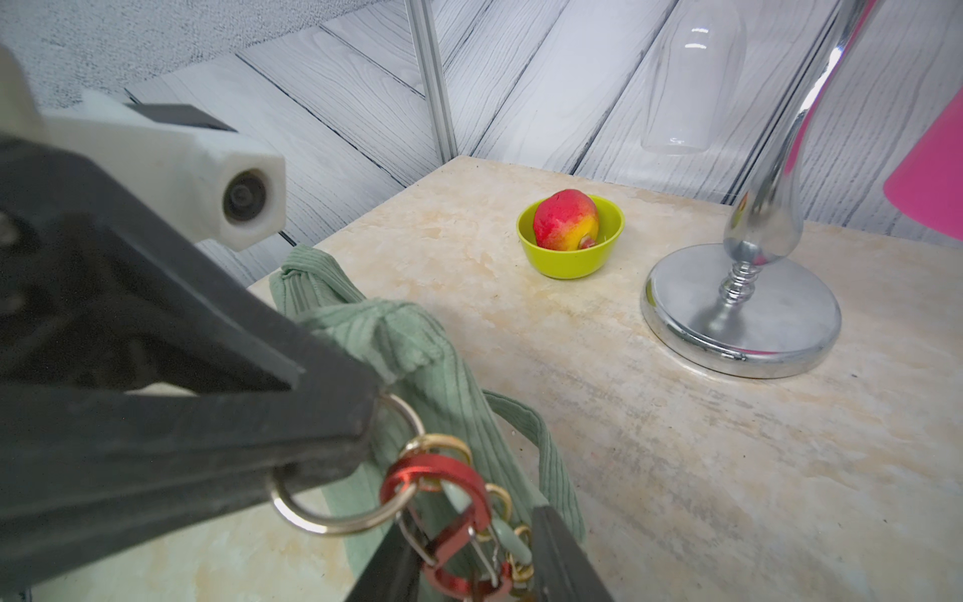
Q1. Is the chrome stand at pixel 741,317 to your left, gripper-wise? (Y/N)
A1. N

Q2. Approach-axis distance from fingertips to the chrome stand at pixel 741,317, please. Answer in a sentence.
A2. Projected onto the approach axis, the distance from the fingertips to the chrome stand at pixel 741,317 comes to 18.3 centimeters.

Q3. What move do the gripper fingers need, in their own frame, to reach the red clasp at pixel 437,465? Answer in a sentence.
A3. Using the gripper's own axes, the move from the fingertips to the red clasp at pixel 437,465 is 0.9 centimeters left, 2.8 centimeters up and 1.0 centimeters back.

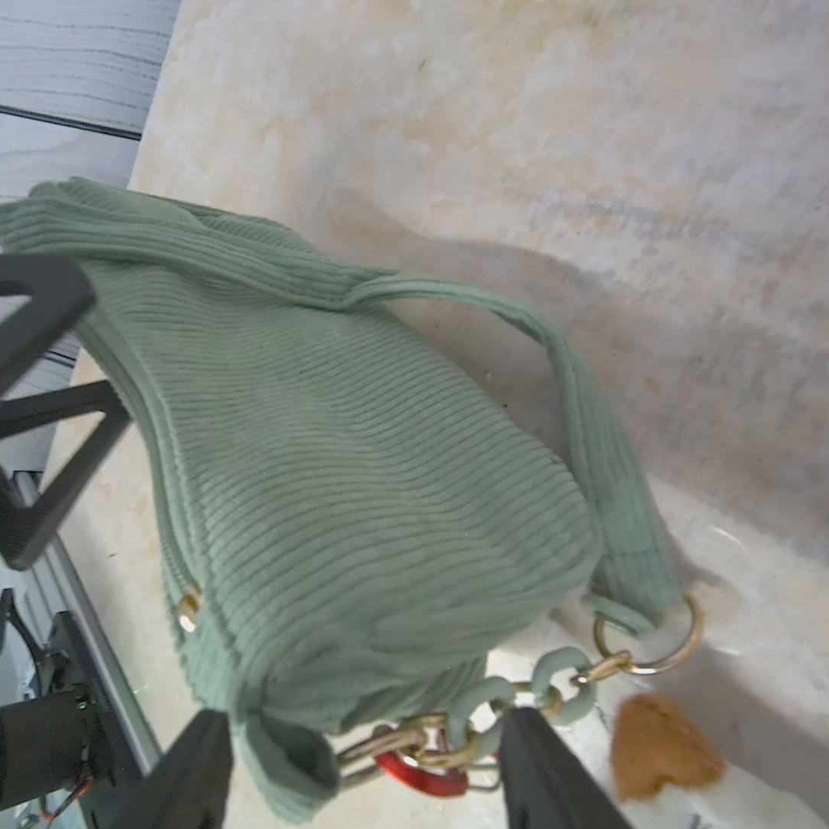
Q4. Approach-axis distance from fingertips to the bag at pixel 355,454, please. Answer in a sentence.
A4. Projected onto the approach axis, the distance from the fingertips to the bag at pixel 355,454 comes to 6.0 centimeters.

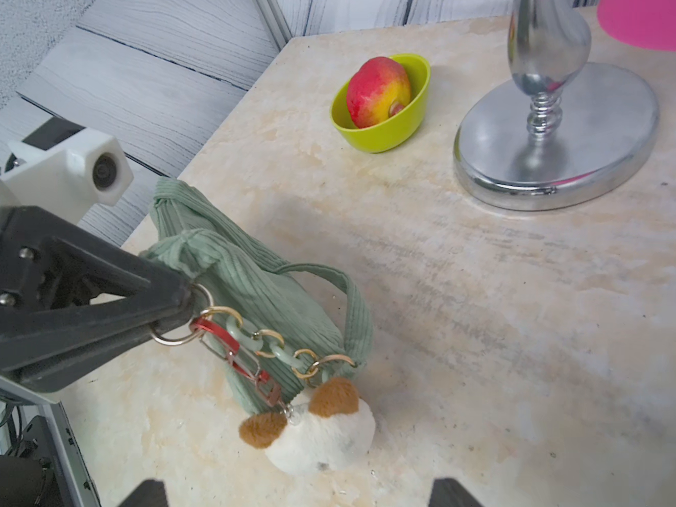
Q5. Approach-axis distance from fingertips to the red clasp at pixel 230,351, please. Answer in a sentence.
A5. Projected onto the approach axis, the distance from the fingertips to the red clasp at pixel 230,351 comes to 7.2 centimeters.

